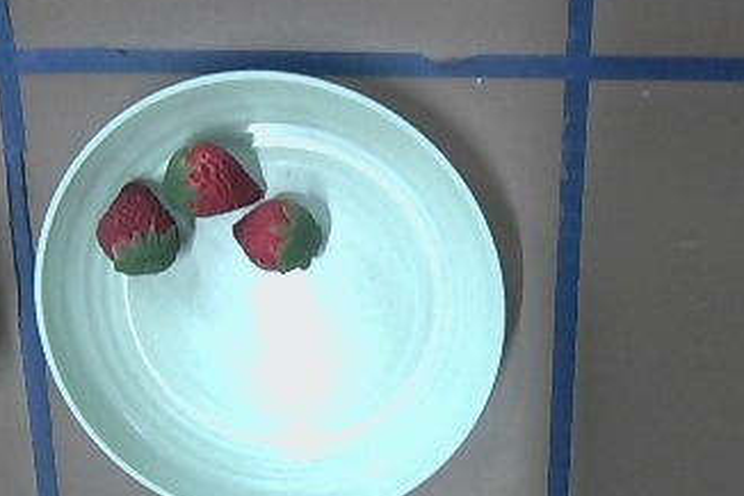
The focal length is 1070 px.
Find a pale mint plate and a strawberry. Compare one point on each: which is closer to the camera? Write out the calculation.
Pale mint plate: at (297, 398), depth ~ 47.3 cm
Strawberry: at (135, 229), depth ~ 42.8 cm
Depths: 42.8 < 47.3
Closer to the camera: strawberry
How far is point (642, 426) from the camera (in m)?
0.478
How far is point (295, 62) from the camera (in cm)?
43.8
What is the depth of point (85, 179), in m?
0.434
